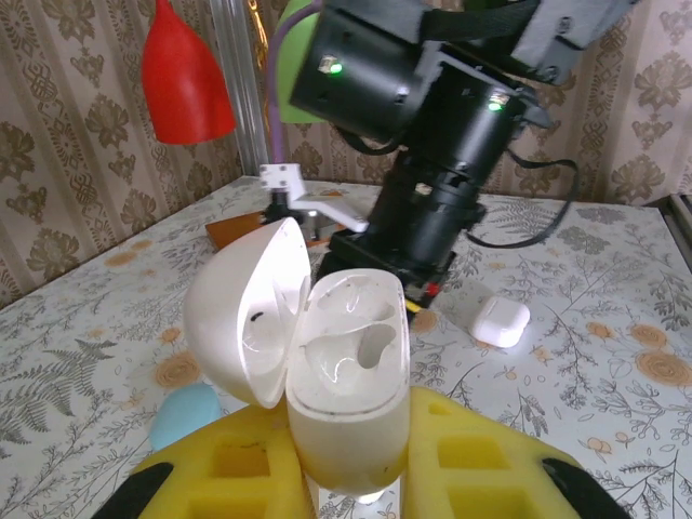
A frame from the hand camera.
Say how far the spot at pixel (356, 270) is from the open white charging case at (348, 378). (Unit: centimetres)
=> About 3.1 cm.
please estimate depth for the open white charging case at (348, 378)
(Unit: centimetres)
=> 6.9 cm or so.
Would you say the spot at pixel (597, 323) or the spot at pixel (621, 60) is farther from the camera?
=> The more distant is the spot at pixel (621, 60).
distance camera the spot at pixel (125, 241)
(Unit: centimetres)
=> Estimated at 61.0 cm.
